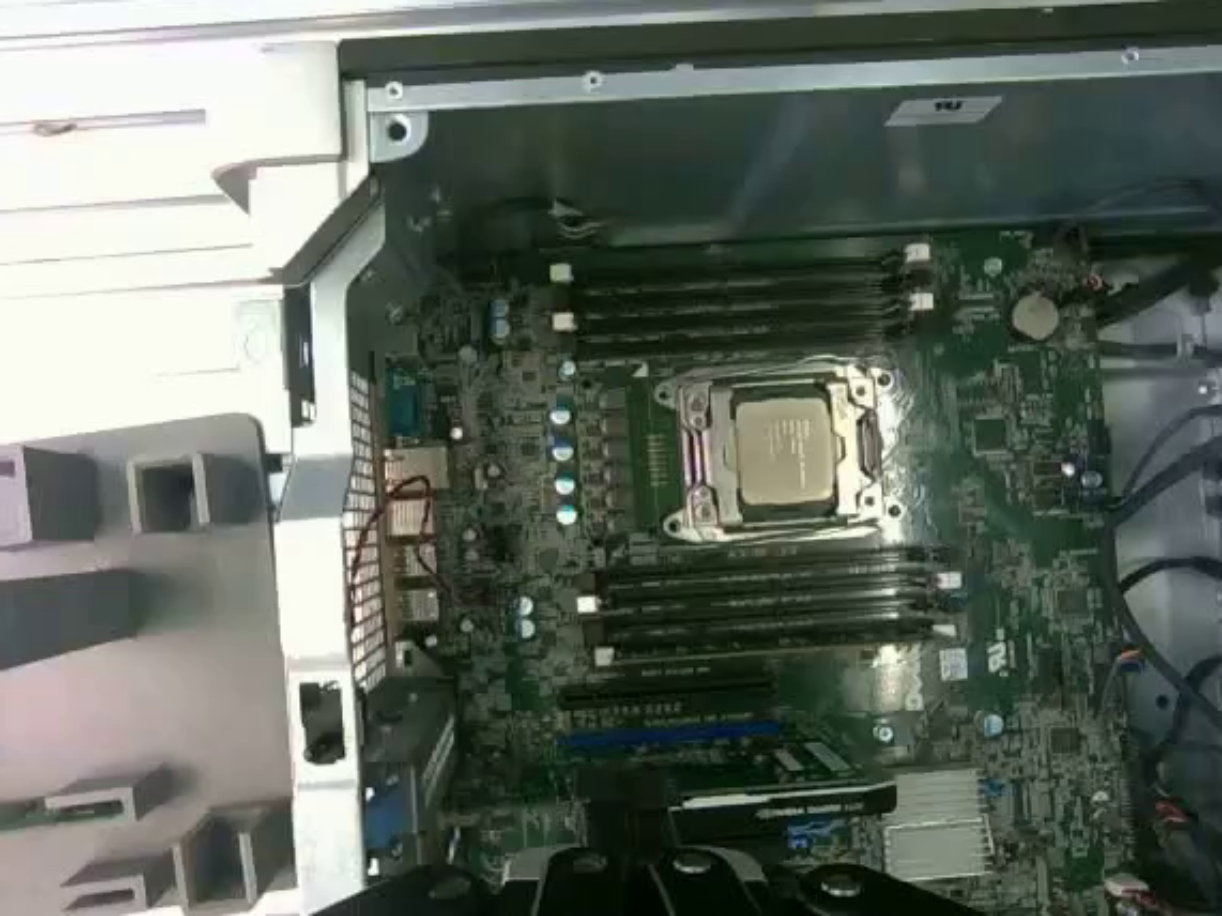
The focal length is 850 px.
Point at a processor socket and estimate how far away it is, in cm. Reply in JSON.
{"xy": [780, 448], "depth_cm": 35.2}
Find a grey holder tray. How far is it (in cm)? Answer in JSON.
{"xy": [103, 602], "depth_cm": 34.0}
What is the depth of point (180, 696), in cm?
36.2
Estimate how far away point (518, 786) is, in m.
0.34
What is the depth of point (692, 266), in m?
0.36
